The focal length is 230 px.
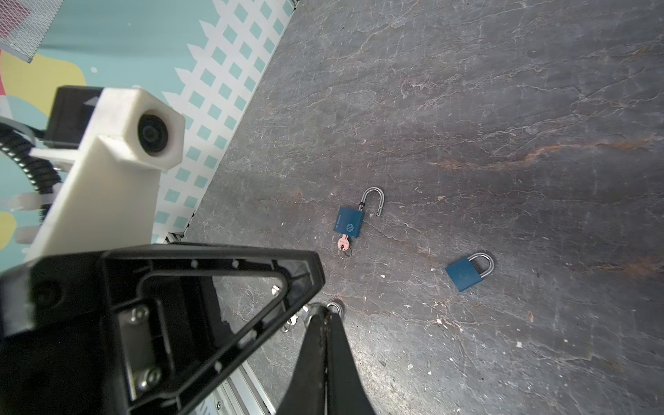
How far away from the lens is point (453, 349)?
22.9 centimetres

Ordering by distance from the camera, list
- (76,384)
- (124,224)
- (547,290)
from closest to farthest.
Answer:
(76,384)
(124,224)
(547,290)

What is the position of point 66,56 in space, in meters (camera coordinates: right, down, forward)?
(-0.480, -0.245, 0.428)

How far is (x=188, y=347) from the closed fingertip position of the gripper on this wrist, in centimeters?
5.6

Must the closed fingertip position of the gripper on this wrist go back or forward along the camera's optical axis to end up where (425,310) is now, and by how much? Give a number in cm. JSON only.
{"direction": "forward", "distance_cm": 15.7}

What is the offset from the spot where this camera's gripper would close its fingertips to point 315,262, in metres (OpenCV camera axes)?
(-0.003, -0.025, 0.003)

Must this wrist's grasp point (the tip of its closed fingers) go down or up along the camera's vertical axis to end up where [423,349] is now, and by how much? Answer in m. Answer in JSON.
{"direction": "down", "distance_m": 0.096}

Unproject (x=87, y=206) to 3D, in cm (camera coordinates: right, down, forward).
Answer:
(-10.3, 0.3, 10.0)

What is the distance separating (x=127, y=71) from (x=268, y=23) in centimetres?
37.8

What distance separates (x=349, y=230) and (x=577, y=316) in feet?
0.729

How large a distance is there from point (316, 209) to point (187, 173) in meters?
0.451

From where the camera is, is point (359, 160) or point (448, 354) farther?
point (359, 160)

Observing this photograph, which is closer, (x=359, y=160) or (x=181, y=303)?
(x=181, y=303)

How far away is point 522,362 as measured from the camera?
0.657ft

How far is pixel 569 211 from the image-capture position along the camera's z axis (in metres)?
0.211

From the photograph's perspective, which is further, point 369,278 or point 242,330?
point 369,278

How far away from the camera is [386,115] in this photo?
355mm

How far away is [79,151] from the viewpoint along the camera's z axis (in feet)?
0.327

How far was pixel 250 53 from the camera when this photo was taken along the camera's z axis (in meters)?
0.654

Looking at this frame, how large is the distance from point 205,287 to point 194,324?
0.015 metres

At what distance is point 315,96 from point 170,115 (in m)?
0.371

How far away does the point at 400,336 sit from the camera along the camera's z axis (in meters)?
0.257

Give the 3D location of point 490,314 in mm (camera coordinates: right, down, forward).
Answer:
(156, 103, 221)

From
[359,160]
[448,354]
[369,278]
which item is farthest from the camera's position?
[359,160]

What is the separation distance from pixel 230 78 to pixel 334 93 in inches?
14.34

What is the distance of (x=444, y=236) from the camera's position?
0.262 metres

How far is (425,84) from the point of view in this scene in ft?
1.090
